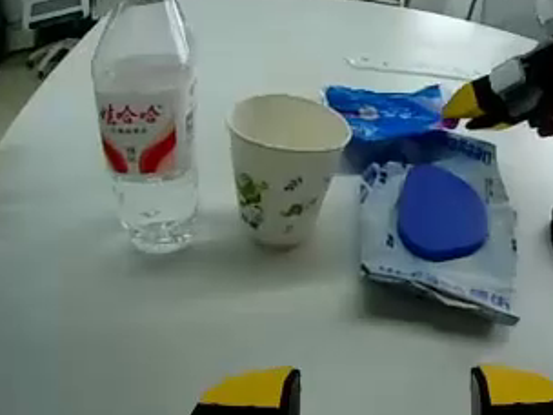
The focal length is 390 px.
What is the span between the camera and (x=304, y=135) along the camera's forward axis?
0.248 metres

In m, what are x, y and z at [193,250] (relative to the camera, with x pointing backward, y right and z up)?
(-0.248, -0.055, -0.027)

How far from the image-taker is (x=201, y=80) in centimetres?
44.7

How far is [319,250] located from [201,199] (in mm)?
97

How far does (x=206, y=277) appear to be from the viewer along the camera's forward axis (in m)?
0.232

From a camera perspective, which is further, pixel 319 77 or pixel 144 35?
pixel 319 77

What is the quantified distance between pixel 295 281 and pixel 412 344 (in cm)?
8.0

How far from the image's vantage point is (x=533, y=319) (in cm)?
21.1

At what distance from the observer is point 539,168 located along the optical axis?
1.212 feet

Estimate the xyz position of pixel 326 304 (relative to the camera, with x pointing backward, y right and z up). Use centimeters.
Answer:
(-22.2, 2.8, -5.7)

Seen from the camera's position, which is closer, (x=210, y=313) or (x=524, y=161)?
(x=210, y=313)

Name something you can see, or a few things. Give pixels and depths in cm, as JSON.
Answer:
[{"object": "paper cup", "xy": [284, 166], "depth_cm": 20.5}]

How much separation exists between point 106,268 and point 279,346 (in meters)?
0.121

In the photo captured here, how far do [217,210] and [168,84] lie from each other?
121mm

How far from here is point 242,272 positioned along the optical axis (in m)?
0.237

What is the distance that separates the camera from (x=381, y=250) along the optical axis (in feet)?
0.792

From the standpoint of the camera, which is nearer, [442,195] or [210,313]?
[210,313]

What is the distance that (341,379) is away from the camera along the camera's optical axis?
0.607 ft
